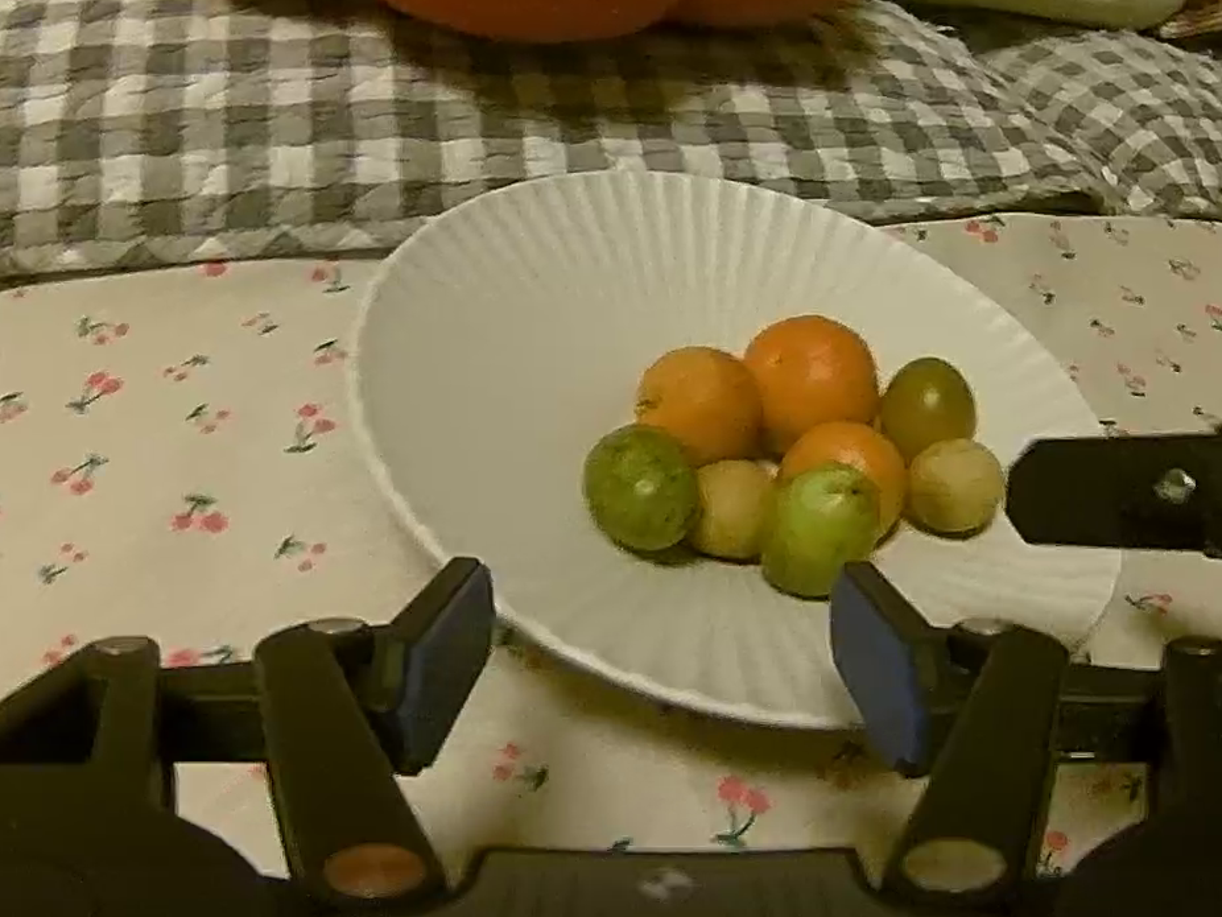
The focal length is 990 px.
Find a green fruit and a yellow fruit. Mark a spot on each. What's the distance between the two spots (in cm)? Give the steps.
Green fruit: at (635, 478), depth ≈ 23.0 cm
Yellow fruit: at (701, 400), depth ≈ 26.3 cm
Gap in the image plane ≈ 2.4 cm
Depth gap = 26.3 - 23.0 = 3.3 cm
Distance = sqrt(gap in the image plane^2 + depth gap^2) = sqrt(2.4^2 + 3.3^2) = 4.1 cm
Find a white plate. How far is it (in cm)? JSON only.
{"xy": [511, 329], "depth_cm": 28.2}
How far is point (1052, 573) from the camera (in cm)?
23.8
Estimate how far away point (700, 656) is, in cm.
20.1
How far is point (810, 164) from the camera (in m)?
0.399
